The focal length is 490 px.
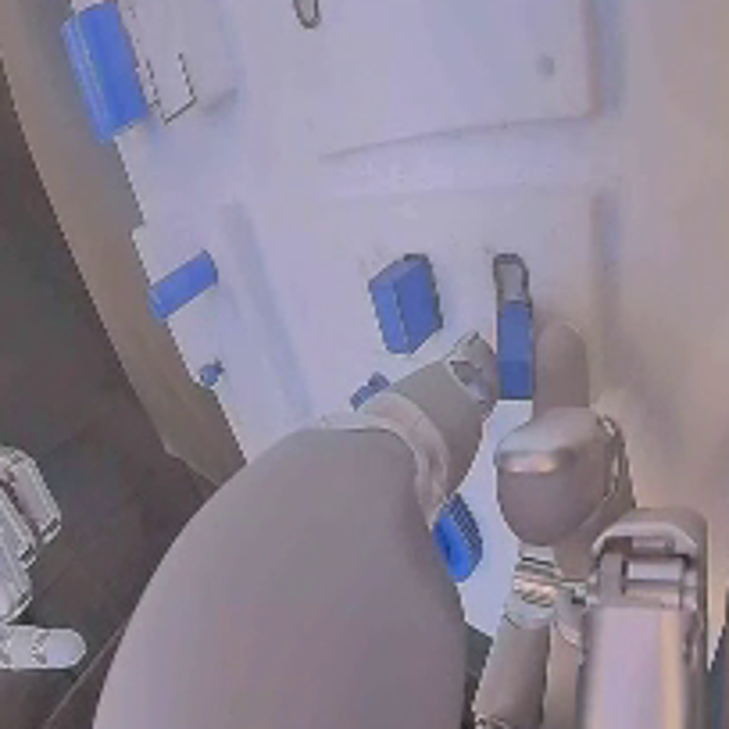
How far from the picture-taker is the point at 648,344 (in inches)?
4.64

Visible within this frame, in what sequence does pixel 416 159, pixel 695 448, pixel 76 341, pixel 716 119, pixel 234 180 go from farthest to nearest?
pixel 76 341
pixel 234 180
pixel 416 159
pixel 695 448
pixel 716 119

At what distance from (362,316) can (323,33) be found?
0.094 metres

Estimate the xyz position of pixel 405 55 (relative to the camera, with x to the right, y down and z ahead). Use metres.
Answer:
(0.009, -0.071, 0.129)

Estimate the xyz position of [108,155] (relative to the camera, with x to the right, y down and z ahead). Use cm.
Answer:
(-21.1, -14.1, 36.7)

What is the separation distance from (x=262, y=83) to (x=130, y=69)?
0.397ft

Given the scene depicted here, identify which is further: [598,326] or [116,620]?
[116,620]

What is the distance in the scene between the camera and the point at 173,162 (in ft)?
0.906

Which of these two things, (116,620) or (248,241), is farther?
(116,620)

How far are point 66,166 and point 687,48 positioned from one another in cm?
55.9

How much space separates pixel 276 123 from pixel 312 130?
0.032 metres

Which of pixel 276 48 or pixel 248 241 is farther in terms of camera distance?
pixel 248 241

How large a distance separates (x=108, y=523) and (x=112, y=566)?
101mm

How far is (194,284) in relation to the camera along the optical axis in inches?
10.23

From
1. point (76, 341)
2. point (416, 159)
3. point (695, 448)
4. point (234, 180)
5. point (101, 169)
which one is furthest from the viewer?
point (76, 341)

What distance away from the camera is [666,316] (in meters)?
0.111

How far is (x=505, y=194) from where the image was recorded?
127 millimetres

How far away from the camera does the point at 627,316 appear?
4.72 inches

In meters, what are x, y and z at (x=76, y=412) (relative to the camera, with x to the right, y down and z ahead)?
(-0.709, 0.070, 1.094)

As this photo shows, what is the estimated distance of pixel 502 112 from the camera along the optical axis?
4.55 inches

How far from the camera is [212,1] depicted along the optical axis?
18.6cm

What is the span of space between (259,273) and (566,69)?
7.35 inches

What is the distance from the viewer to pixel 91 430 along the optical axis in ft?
3.734
